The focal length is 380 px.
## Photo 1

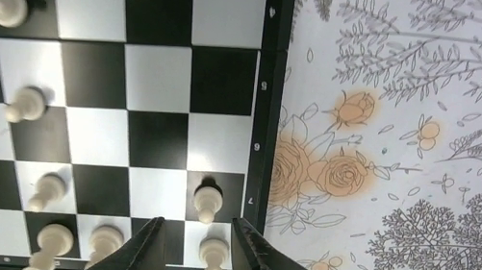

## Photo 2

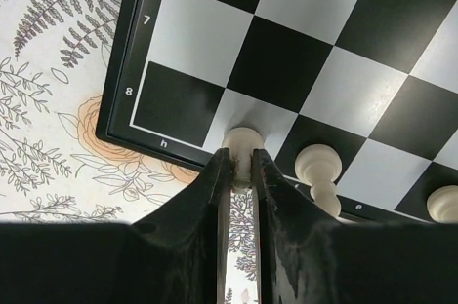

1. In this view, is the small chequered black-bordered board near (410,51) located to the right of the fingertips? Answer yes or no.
yes
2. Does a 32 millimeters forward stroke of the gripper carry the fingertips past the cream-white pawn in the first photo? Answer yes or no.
no
